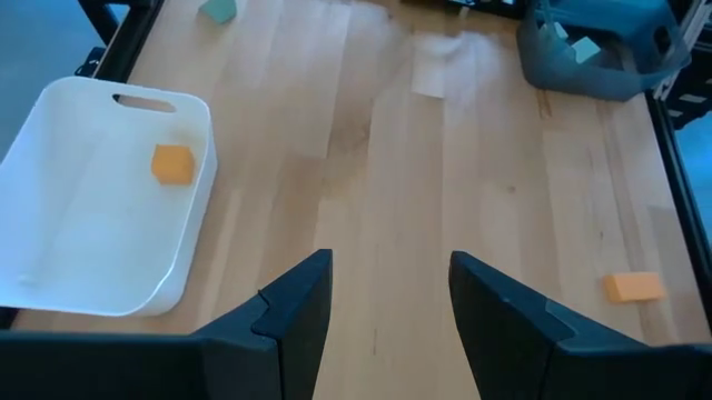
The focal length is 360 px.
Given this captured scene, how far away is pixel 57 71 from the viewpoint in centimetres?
137.8

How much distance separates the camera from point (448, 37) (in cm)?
54.1

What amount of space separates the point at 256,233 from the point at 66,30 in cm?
170.9

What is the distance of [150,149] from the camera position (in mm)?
386

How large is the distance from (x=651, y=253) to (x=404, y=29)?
0.448 meters

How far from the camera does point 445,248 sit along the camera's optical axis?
0.404 meters

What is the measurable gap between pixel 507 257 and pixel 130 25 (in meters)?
0.537

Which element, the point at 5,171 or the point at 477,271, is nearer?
the point at 477,271

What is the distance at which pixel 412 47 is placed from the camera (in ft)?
1.708

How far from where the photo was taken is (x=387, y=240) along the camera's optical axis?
15.62 inches

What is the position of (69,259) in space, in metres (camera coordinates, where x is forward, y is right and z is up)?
(0.336, -0.273, -0.052)

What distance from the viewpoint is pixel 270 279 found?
361mm

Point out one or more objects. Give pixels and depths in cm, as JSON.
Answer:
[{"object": "orange bar", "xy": [634, 288], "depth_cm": 40.8}, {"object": "dark bin", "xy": [601, 50], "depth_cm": 57.1}, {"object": "white bin", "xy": [95, 200], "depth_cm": 36.1}]

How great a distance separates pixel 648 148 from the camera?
51.9cm

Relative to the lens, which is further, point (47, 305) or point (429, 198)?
point (429, 198)

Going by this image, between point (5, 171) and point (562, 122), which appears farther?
point (562, 122)

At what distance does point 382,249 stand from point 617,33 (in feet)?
1.834

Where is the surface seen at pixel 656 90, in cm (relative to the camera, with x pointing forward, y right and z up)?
(55.9, 46.7, 17.9)
